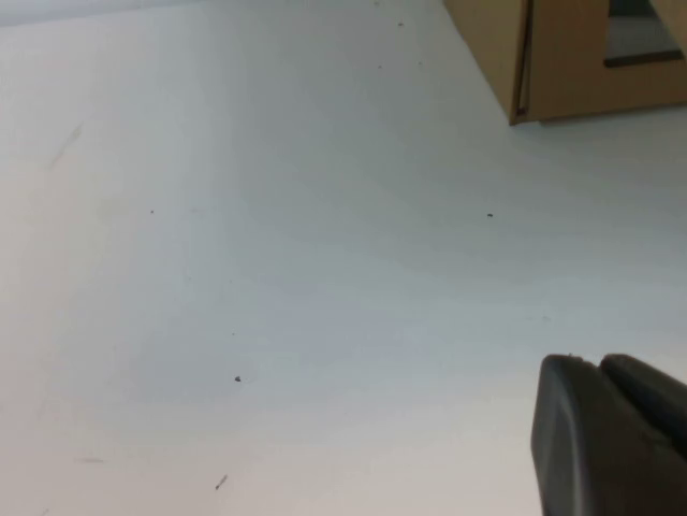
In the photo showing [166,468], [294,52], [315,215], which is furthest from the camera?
[294,52]

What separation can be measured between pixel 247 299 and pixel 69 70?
0.34m

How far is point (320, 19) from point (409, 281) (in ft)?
1.10

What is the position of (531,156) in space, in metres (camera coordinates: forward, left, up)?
(0.414, -0.117, 0.068)

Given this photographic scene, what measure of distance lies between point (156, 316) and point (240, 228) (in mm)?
76

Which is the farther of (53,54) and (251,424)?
(53,54)

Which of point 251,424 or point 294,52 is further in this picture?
point 294,52

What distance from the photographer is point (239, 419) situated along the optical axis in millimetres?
303

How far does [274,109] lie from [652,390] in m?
0.42

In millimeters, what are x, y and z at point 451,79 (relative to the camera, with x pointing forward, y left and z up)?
(490, -79, 139)

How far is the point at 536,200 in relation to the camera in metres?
0.38

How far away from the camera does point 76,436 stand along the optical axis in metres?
0.31

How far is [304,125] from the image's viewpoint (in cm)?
46.9

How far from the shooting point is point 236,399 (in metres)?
0.31

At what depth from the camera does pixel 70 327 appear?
35.7 cm

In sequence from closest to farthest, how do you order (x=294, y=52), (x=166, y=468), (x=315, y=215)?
(x=166, y=468), (x=315, y=215), (x=294, y=52)

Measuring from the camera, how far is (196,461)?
29.0cm

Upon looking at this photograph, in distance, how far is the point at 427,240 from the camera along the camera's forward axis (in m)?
0.37

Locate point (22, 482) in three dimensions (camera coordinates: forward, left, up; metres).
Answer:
(0.293, 0.144, -0.097)

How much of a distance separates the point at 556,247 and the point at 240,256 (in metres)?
0.18

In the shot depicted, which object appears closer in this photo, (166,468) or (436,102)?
(166,468)

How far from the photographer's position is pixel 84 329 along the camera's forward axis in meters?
0.35

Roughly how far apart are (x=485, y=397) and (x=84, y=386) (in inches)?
7.71
